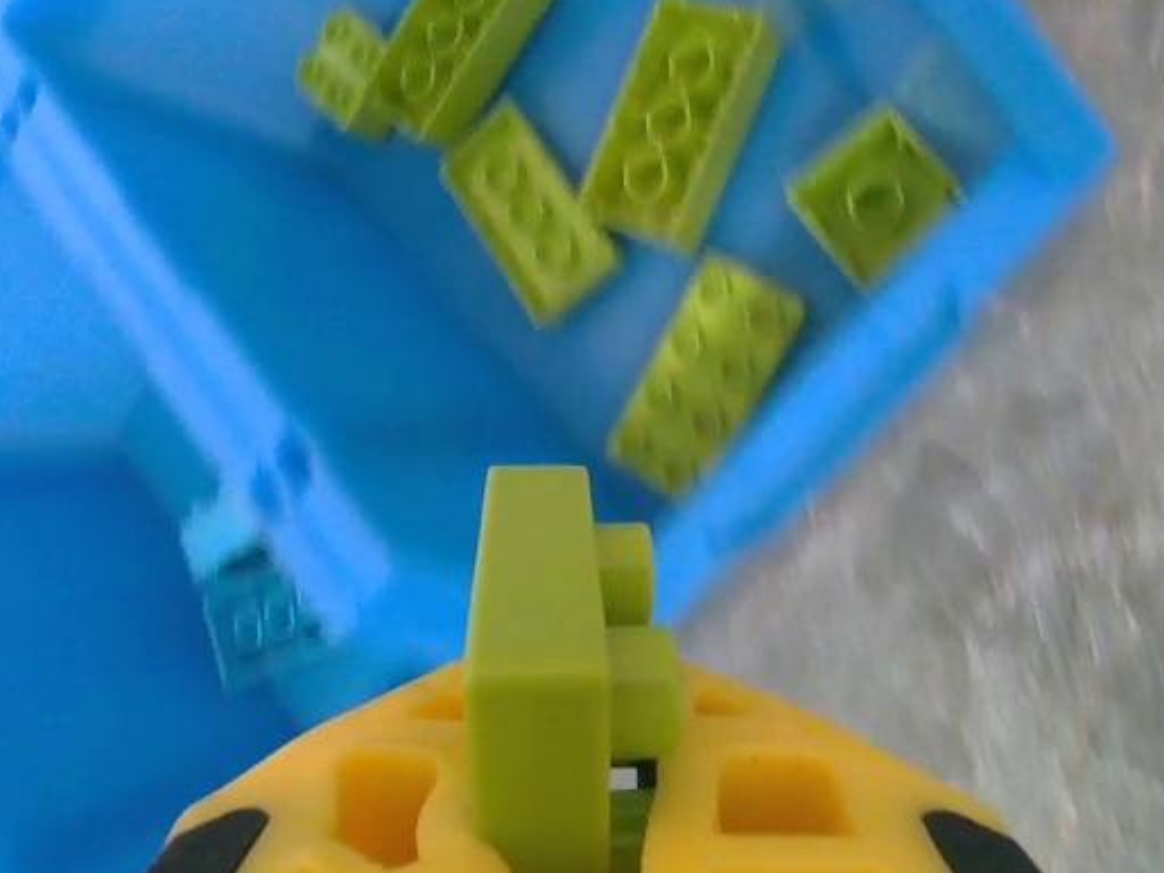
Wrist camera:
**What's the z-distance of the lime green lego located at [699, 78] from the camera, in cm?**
23.8

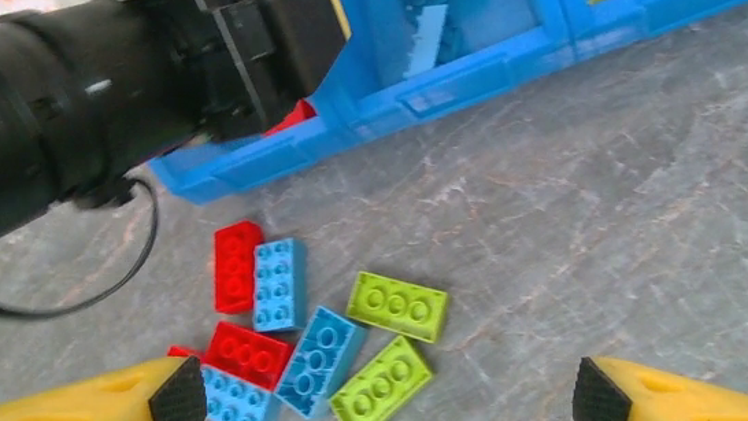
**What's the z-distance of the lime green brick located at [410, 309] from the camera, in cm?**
34.0

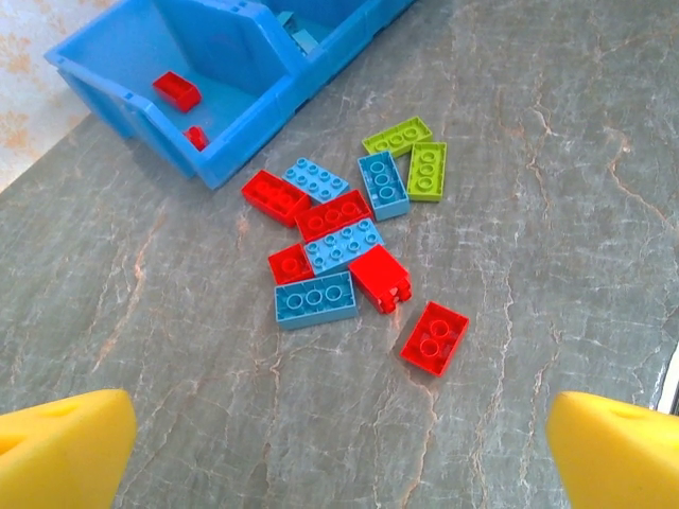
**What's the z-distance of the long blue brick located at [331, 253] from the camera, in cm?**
34.9

